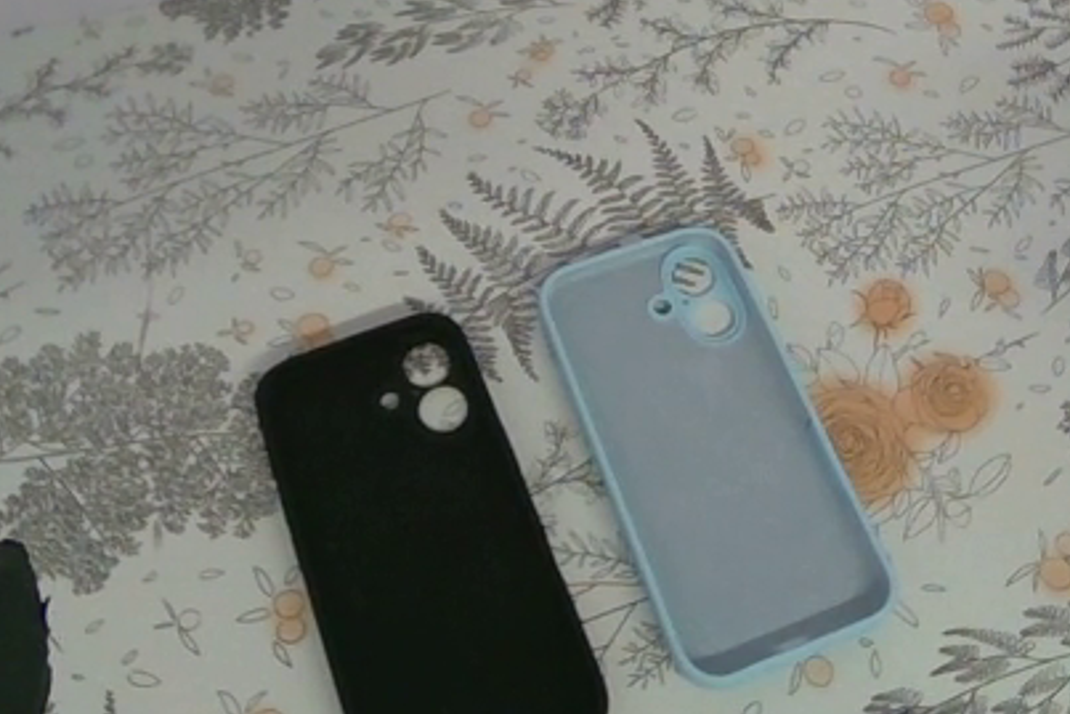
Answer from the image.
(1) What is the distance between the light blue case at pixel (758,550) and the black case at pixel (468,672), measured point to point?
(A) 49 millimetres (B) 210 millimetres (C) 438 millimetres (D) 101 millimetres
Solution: (D)
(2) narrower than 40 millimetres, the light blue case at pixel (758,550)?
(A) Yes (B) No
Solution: (B)
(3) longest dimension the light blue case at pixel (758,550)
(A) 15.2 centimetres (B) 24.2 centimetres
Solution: (A)
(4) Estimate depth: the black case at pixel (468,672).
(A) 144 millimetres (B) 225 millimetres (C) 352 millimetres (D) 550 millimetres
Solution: (C)
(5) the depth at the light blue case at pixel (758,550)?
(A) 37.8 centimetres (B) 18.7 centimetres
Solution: (A)
